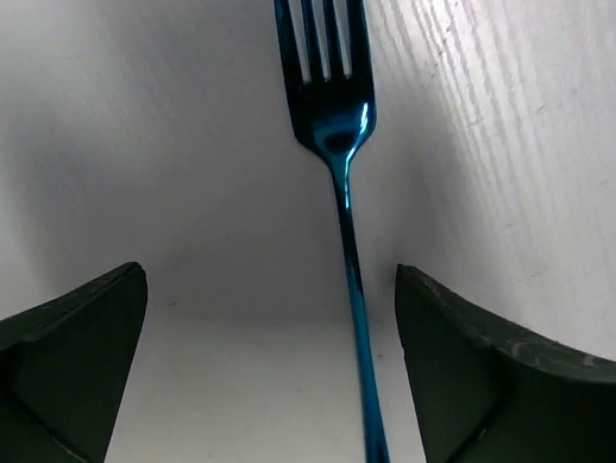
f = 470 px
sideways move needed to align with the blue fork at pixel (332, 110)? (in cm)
right 1.8

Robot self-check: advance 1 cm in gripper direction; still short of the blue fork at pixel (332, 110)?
Yes.

